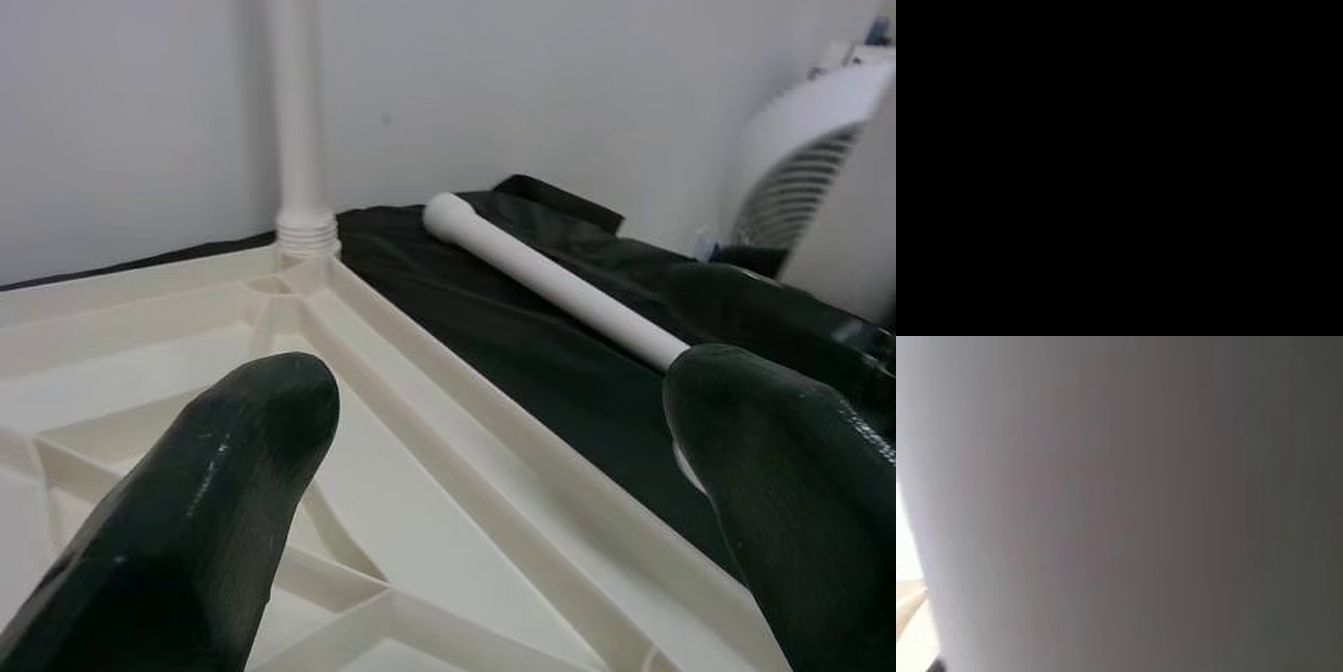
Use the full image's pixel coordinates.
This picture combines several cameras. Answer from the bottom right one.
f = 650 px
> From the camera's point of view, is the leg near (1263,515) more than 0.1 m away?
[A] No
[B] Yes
A
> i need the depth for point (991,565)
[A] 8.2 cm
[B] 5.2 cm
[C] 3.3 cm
B
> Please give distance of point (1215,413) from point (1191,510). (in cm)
0.7 cm
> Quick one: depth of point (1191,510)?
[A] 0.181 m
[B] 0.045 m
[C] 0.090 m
B
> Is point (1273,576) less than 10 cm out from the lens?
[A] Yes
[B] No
A
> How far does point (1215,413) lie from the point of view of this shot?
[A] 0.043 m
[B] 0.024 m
A
